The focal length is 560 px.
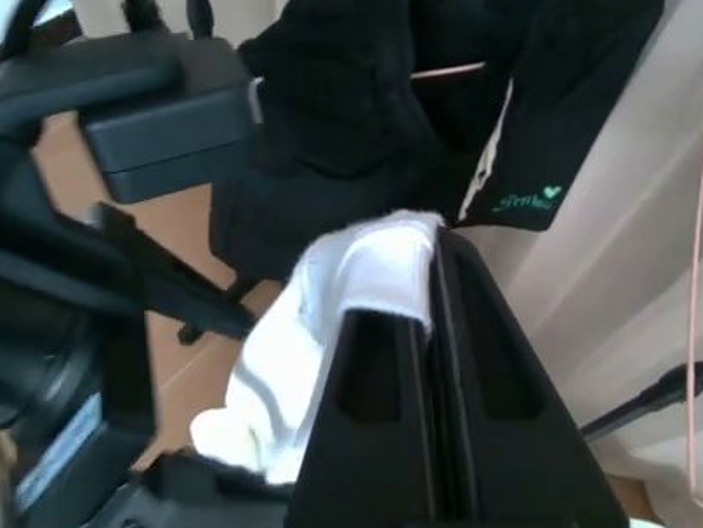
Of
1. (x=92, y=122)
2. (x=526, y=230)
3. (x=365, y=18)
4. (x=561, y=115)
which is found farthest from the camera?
(x=526, y=230)

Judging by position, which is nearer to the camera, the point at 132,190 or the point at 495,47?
the point at 132,190

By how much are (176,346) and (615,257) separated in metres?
1.023

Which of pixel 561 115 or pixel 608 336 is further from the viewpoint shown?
pixel 608 336

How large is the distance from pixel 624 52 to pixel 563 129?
10.6cm

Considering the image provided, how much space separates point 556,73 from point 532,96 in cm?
3.1

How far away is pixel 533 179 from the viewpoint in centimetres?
74.6

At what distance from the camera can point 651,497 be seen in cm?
128.4

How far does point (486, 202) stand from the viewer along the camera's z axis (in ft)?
2.454

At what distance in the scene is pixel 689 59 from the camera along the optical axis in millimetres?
584

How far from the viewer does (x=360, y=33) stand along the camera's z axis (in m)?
0.479

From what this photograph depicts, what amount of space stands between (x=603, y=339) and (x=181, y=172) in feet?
3.045

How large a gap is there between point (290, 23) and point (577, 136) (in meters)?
0.390

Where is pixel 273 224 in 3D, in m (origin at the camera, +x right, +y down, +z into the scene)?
(-0.085, -0.044, 0.630)

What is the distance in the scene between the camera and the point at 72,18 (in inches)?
71.20

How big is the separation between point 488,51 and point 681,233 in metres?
0.406

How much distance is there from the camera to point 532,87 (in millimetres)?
560

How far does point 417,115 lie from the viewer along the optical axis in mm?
503

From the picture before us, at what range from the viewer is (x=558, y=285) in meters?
1.021

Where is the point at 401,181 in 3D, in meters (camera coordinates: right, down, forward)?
(0.051, -0.082, 0.558)

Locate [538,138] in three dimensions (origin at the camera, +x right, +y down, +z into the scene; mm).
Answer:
(222, -149, 657)

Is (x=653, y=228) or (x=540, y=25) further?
(x=653, y=228)

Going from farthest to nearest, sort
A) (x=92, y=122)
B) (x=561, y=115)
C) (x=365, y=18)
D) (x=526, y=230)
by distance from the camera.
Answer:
(x=526, y=230), (x=561, y=115), (x=365, y=18), (x=92, y=122)
